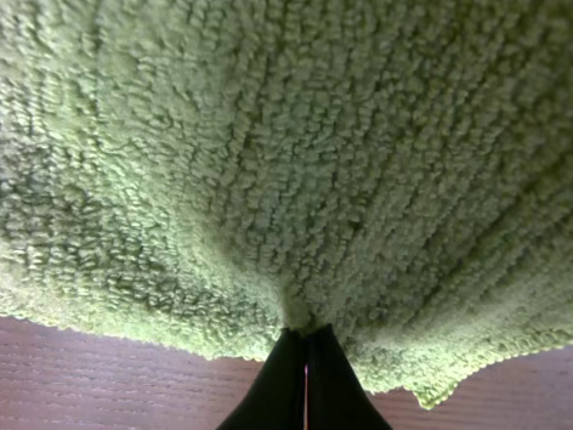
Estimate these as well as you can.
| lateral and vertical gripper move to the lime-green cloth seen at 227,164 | 0.013 metres to the left, then 0.049 metres up |
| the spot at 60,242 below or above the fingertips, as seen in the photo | above |
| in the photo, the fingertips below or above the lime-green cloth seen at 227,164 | below |
